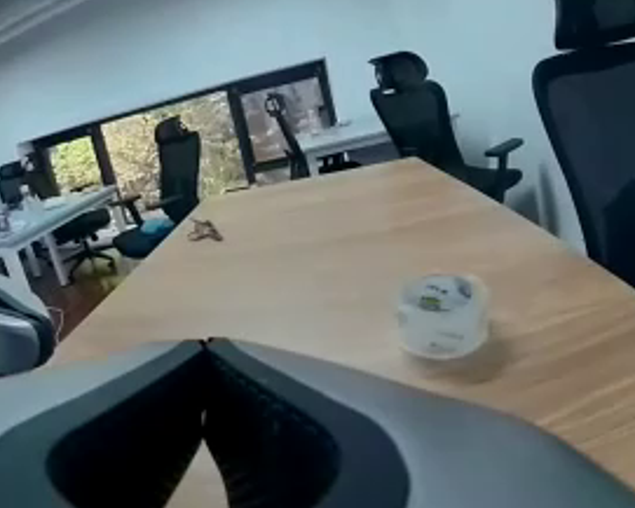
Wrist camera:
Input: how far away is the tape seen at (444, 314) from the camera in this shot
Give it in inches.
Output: Roughly 15.2 in.
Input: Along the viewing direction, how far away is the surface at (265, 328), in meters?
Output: Roughly 0.494 m.
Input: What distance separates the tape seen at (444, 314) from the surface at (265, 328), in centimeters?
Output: Roughly 23.0 cm.
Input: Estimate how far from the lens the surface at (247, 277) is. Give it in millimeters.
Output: Roughly 639 mm.
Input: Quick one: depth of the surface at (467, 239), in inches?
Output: Roughly 24.6 in.
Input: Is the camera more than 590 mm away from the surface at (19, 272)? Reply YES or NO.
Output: YES.
